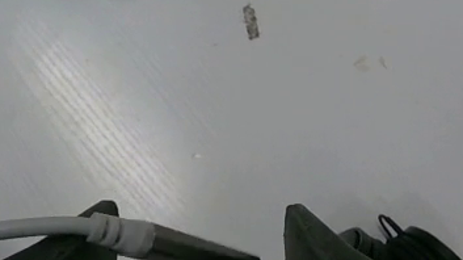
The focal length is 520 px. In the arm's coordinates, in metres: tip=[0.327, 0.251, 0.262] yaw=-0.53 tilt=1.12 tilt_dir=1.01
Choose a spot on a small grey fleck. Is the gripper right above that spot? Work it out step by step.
Small grey fleck: at (251, 22)
Spot straight below the gripper: (192, 253)
Offset right in the image ≈ 0.044 m
Offset up in the image ≈ 0.187 m
Image right, in the arm's axes = (cos(yaw), sin(yaw)) = (cos(-0.53), sin(-0.53)) = (0.863, -0.506)
Image up, in the arm's axes = (-sin(yaw), cos(yaw)) = (0.506, 0.863)
Move = offset right × image right + offset up × image up = 0.044 × (0.863, -0.506) + 0.187 × (0.506, 0.863) = (0.133, 0.139) m
New position = tip + move = (0.327, 0.251) + (0.133, 0.139) = (0.460, 0.390) m
Length of the move = √(0.133² + 0.139²) = 0.192 m
Lined up (within 0.02 m)? 0.192 ≥ 0.02, so no
